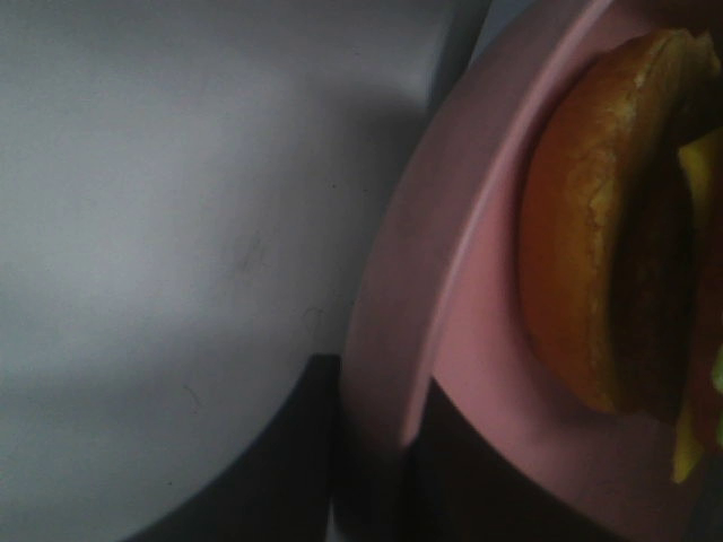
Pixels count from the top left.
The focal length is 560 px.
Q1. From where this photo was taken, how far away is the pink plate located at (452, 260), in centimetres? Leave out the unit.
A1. 8.4

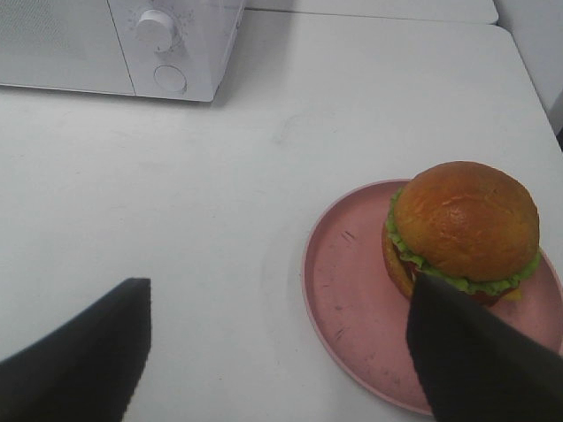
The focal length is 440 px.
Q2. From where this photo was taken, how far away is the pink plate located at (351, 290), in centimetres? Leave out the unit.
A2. 38.2

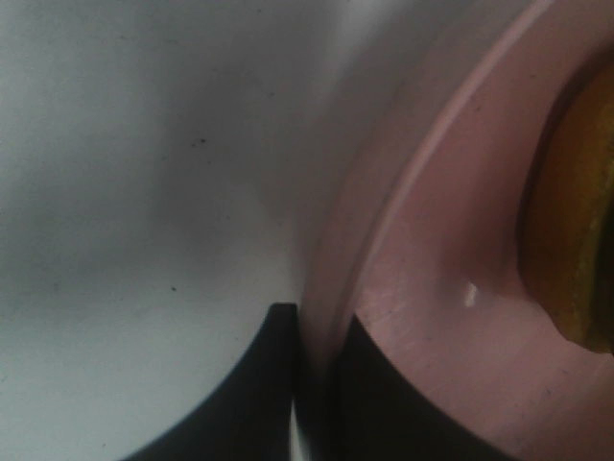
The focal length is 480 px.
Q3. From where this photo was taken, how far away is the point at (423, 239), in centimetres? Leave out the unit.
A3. 12.9

